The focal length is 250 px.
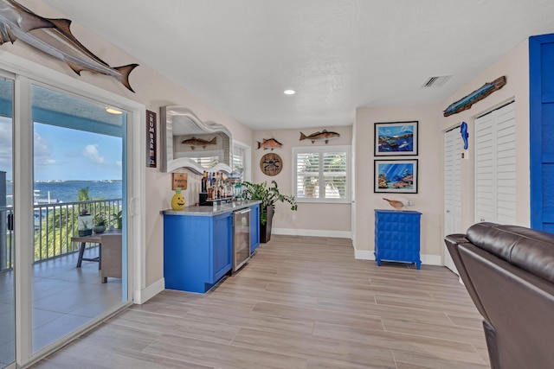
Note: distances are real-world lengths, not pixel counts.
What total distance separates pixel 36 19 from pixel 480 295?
296cm

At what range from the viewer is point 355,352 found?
6.24 ft

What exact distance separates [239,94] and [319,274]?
2.74m

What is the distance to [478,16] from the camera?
72.9 inches

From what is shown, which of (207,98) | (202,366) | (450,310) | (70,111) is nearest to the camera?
(202,366)

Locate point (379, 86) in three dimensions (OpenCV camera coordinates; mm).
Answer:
(1311, -1251, 3248)

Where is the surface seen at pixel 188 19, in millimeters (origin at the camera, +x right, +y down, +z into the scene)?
(-662, -1233, 1895)

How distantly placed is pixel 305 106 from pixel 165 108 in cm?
217

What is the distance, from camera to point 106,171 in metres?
2.40

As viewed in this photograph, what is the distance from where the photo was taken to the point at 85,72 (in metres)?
2.03

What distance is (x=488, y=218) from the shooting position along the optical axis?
278 cm

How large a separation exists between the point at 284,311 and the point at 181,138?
7.71 feet

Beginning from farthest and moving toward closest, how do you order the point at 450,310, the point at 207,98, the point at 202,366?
the point at 207,98
the point at 450,310
the point at 202,366

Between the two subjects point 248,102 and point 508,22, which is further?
point 248,102

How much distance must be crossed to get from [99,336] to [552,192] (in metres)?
3.89

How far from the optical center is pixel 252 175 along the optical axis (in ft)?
20.1

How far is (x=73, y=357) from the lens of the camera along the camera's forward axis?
1.84m

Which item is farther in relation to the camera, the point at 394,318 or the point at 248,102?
the point at 248,102

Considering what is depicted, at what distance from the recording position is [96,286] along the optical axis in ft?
8.70

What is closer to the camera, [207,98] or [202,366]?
[202,366]

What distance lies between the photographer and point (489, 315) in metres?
1.20

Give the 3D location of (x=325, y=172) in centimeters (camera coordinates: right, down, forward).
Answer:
(111, -28, 584)

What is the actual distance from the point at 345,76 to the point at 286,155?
3.19 meters
